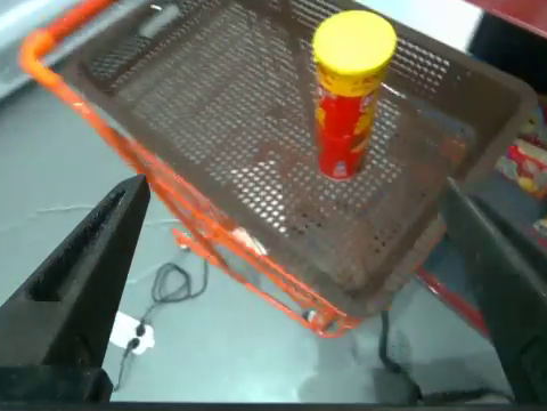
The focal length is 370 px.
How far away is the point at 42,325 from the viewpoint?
0.072 meters

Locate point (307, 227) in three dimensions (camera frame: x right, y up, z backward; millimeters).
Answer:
(45, -30, -508)

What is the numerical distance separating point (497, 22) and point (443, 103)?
123 mm

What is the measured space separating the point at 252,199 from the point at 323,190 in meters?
0.100

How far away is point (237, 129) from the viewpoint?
0.578m

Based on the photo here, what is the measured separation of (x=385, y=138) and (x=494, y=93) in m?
0.140

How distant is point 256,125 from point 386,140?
19.4 centimetres

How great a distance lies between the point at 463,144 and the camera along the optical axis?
517 mm

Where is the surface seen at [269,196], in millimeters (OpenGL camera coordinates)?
(-6, 12, -534)

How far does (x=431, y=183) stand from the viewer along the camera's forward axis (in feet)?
1.659

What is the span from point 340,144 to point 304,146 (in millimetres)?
119

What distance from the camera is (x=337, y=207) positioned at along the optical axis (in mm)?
514

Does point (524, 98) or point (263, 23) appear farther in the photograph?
point (263, 23)

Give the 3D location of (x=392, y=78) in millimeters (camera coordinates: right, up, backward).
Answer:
(174, 186, -552)

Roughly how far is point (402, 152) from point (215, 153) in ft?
0.892

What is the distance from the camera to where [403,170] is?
518 mm

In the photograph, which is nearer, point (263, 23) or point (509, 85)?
point (509, 85)

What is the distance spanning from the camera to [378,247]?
485mm

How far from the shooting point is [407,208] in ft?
1.639

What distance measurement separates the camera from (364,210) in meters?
0.507
